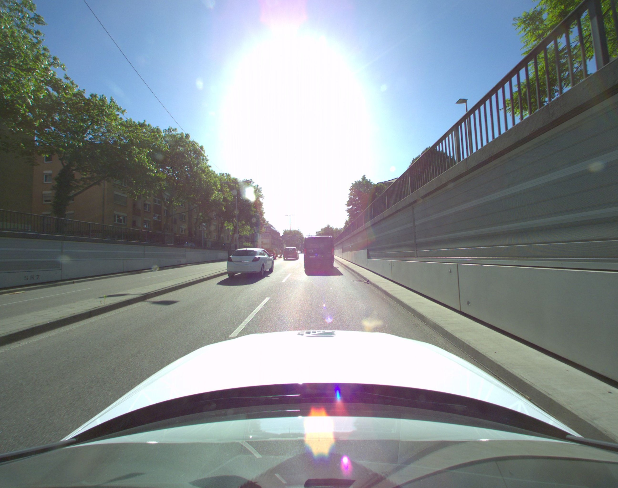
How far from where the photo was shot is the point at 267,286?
8767mm

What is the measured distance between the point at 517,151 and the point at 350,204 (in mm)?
46430

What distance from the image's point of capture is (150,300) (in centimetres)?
653

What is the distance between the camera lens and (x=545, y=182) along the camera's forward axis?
277 centimetres

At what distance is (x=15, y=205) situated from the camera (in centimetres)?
2142

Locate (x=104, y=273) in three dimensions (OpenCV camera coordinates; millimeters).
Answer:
(-13775, 2023, 15230)

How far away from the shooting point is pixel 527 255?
9.96 feet

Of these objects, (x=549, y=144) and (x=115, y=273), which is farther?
(x=115, y=273)

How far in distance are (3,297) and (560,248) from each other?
1689cm

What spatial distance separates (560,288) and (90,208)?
43029 millimetres

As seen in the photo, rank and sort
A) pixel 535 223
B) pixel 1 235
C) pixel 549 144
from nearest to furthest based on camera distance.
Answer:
pixel 549 144
pixel 535 223
pixel 1 235

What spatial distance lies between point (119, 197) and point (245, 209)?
21157 millimetres

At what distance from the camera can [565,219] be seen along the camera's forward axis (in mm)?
2563

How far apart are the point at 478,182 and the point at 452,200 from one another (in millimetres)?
821

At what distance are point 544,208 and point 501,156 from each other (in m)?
1.01

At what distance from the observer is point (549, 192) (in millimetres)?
2723

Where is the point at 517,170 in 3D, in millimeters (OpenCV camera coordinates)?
(2754, -967, 3115)

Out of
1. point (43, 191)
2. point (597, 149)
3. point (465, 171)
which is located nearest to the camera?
point (597, 149)

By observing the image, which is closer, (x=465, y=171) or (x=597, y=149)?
(x=597, y=149)

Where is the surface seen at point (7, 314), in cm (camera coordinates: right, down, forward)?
(-772, 178, 583)

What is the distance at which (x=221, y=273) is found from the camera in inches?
471

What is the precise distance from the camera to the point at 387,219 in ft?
28.9

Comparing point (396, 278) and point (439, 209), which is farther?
point (396, 278)
